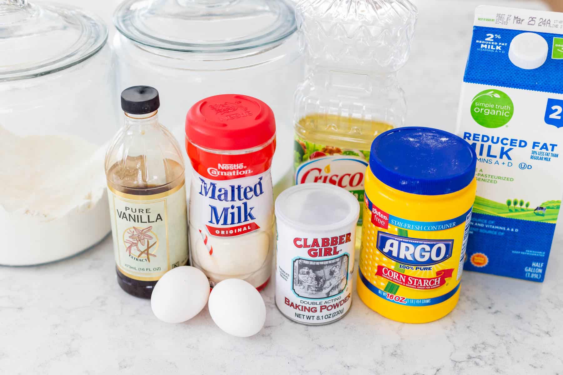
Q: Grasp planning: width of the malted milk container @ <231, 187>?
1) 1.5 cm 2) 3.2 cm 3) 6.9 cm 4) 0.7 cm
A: 3)
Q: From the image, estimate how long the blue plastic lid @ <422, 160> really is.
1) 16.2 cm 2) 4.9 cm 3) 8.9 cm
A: 3)
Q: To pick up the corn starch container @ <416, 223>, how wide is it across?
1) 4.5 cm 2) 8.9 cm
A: 2)
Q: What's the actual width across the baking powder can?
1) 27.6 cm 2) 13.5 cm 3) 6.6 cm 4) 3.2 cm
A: 3)
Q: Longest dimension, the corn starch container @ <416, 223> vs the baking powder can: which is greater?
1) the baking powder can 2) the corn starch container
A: 2)
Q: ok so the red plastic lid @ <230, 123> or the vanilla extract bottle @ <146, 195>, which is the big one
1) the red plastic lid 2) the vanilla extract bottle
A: 2)
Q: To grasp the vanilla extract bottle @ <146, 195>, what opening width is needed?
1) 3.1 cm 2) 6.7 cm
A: 2)
